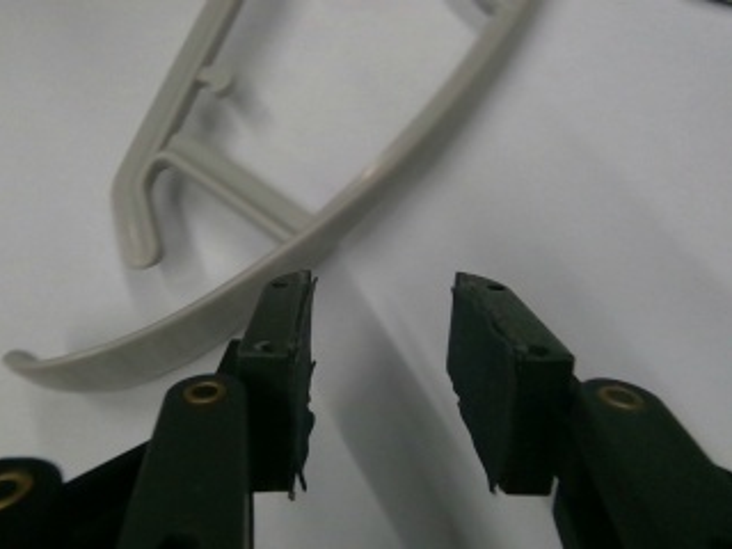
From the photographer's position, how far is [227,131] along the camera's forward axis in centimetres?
15.4

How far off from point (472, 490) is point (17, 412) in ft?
0.37

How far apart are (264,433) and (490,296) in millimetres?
46

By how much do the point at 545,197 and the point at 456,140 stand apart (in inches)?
1.22

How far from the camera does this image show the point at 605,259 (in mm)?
136

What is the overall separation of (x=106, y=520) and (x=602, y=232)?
13.2 centimetres

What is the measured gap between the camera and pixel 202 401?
0.06m

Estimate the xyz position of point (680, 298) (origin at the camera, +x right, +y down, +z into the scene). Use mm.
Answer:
(79, 6, 131)

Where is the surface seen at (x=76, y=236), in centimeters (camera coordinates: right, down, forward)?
(-8.5, -1.1, 14.0)

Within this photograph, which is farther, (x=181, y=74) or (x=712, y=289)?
(x=181, y=74)

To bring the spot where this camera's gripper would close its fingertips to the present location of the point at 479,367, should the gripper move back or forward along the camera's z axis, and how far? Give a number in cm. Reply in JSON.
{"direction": "back", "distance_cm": 2.8}

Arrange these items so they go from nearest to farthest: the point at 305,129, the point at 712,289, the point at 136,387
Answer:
the point at 136,387, the point at 712,289, the point at 305,129

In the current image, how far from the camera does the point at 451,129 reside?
0.15 metres

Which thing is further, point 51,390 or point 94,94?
point 94,94

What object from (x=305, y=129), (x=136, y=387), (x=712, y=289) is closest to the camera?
(x=136, y=387)

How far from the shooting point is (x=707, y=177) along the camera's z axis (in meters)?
0.14

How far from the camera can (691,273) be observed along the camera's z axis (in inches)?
5.26

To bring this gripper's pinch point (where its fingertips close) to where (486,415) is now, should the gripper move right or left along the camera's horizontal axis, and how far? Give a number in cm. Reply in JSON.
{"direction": "right", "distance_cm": 1.8}

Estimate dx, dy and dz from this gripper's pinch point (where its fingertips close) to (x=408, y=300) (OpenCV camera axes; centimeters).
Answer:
(1.0, 0.0, 1.9)

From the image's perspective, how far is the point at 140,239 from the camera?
13.9cm

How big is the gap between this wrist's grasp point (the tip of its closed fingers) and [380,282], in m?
0.02

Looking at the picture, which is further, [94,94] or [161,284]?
[94,94]

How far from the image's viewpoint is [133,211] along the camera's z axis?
142mm

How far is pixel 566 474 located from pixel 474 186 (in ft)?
0.30

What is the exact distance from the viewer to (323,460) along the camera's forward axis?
0.12 meters

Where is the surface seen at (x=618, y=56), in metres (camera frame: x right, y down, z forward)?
(0.080, -0.070, 0.163)

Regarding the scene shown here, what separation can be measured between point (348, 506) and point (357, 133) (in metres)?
0.10
